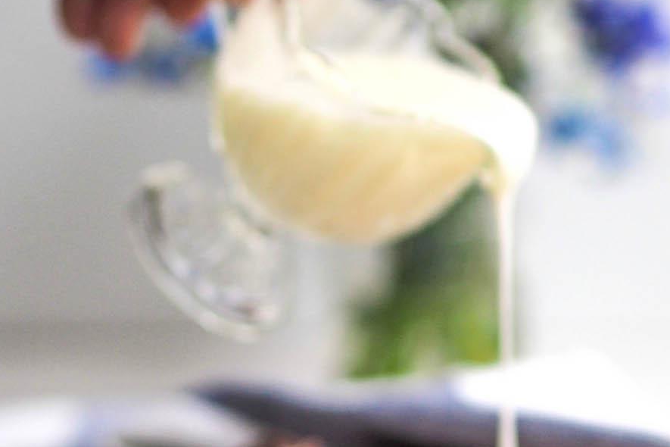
How far from the camera would you say the glass pitcher is? I need it in mm.
534 mm
How far from the camera would you say the spot at <331, 116> is? I need it in mm.
529 mm
How far from the camera would you say the spot at <116, 442> is? I need it in mm.
686 mm
